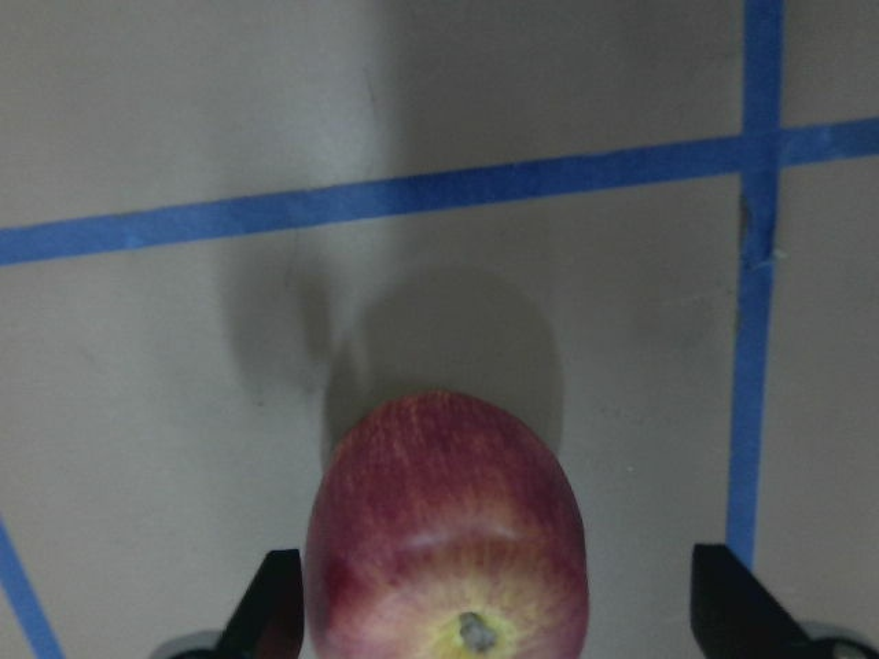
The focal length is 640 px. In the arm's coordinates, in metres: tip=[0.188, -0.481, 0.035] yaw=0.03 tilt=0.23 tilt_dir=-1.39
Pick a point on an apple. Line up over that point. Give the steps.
Apple: at (447, 542)
Where the gripper would land: (492, 560)
Error right in the image ≈ -0.012 m
Error up in the image ≈ 0.014 m
Image right, in the arm's axes = (cos(yaw), sin(yaw)) = (cos(0.03), sin(0.03)) = (1.000, 0.030)
Image up, in the arm's axes = (-sin(yaw), cos(yaw)) = (-0.030, 1.000)
Move = error right × image right + error up × image up = -0.012 × (1.000, 0.030) + 0.014 × (-0.030, 1.000) = (-0.012, 0.014) m
Target = tip + move = (0.188, -0.481) + (-0.012, 0.014) = (0.176, -0.467) m
Length of the move = √((-0.012)² + 0.014²) = 0.018 m
Lined up already (within 0.02 m)? 0.018 < 0.02, so yes
